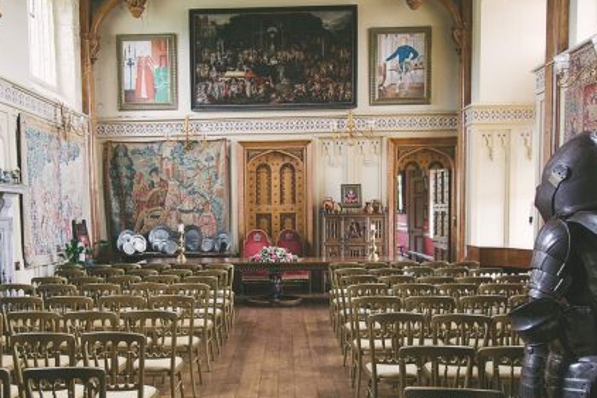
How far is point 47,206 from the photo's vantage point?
10.1 meters

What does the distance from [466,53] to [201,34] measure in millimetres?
5633

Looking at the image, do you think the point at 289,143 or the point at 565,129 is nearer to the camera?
the point at 565,129

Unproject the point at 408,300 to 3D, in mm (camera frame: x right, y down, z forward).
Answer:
(1018, 983, 5635)

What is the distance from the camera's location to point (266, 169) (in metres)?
13.5

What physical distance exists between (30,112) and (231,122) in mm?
4707

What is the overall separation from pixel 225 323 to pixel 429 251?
8789 mm

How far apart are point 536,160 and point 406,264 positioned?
3.81 meters

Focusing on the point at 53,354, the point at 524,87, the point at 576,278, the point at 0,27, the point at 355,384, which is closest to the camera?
the point at 576,278

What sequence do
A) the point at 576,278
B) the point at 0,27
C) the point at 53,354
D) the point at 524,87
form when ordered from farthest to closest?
1. the point at 524,87
2. the point at 0,27
3. the point at 53,354
4. the point at 576,278

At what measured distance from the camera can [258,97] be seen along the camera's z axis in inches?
528

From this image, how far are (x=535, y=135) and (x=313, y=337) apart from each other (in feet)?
22.3

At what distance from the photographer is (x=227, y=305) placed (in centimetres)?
813

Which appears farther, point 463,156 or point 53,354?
point 463,156

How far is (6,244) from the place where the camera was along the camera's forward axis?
8180mm

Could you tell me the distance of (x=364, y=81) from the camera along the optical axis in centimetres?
1354

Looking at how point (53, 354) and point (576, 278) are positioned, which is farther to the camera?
point (53, 354)

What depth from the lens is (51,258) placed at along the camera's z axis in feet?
33.0

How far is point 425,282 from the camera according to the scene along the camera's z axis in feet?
22.4

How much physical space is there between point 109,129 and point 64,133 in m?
2.13

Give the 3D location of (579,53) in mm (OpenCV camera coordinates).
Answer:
(3854, -1966, 8793)

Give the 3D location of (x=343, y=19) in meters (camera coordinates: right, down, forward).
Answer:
(0.91, -3.83, 13.46)

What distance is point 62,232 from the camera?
423 inches
